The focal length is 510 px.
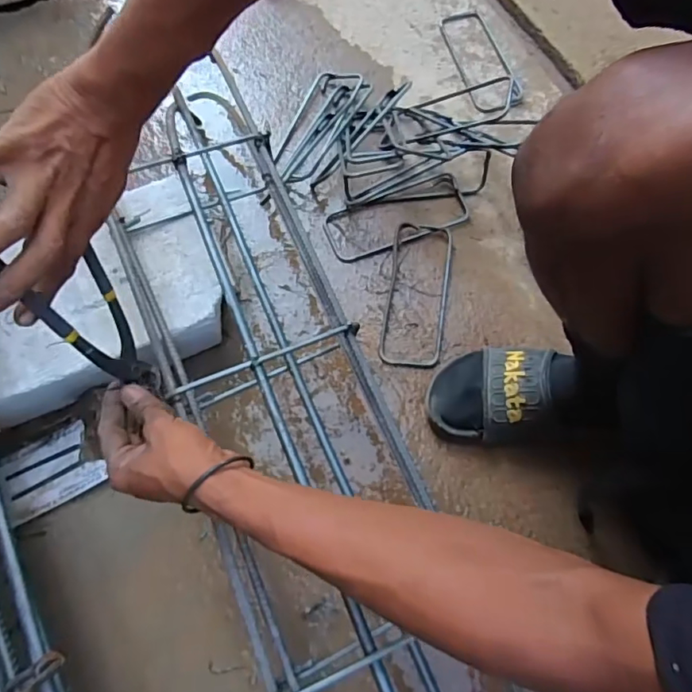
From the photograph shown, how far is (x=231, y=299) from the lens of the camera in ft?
1.623

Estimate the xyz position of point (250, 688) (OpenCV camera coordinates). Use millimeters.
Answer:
(-91, 332, 519)

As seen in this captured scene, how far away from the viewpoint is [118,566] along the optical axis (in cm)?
56.3

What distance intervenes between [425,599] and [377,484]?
0.278 m

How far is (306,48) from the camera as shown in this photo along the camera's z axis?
76.5 centimetres

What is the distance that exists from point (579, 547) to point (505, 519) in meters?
0.082

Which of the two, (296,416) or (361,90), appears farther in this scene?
(361,90)

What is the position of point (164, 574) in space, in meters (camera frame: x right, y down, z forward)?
(-0.188, 0.239, 0.559)

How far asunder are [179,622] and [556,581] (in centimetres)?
41.6

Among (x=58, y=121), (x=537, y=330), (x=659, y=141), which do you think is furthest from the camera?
(x=537, y=330)

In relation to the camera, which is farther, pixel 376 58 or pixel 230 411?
pixel 376 58

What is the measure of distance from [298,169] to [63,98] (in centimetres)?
39.4

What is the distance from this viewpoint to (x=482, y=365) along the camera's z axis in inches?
22.74

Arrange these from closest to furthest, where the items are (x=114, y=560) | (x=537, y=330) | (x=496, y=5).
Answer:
(x=114, y=560) → (x=537, y=330) → (x=496, y=5)

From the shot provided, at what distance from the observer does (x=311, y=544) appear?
0.336 meters

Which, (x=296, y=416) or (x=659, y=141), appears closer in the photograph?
(x=659, y=141)

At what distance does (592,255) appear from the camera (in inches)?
10.24

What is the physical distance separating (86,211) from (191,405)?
21.9 cm

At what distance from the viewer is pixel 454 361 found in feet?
1.999

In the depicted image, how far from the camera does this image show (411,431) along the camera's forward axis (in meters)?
0.595

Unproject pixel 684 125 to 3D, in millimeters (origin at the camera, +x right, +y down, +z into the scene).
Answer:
(137, -89, 197)

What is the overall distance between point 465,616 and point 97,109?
0.378 m

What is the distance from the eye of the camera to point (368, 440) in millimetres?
589
